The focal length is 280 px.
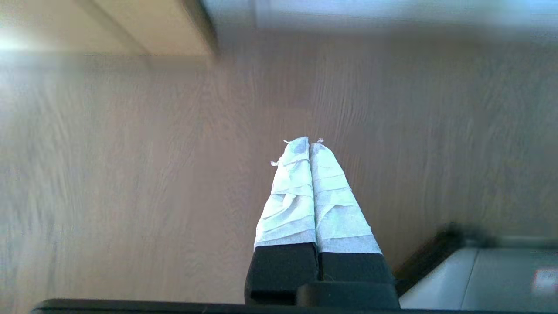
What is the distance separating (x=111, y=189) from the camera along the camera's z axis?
66.1 centimetres

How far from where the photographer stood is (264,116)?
66.6 cm

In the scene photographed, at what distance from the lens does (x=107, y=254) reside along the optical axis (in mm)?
650

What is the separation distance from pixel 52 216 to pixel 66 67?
1.183 feet

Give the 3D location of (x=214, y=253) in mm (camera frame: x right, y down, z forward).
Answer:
(-147, 209, 640)

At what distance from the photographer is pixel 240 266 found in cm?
63.5

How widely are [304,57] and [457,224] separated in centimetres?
52.0

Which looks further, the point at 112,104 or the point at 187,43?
the point at 112,104

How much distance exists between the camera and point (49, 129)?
2.225 ft

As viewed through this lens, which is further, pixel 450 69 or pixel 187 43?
pixel 450 69

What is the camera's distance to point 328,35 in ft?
2.225

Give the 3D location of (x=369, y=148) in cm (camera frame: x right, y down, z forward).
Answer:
(20.7, -2.7, 65.6)

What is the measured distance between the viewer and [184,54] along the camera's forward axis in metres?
0.647

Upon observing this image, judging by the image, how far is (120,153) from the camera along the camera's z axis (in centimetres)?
66.6

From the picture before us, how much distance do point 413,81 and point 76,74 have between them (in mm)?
806

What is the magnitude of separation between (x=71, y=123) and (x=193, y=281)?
47.5 centimetres

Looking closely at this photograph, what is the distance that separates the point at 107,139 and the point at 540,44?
104.1 cm

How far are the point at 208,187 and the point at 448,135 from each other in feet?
1.856

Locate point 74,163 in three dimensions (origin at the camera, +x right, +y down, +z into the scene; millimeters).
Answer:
(-489, 8, 670)

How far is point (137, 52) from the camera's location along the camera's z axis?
64.9 cm
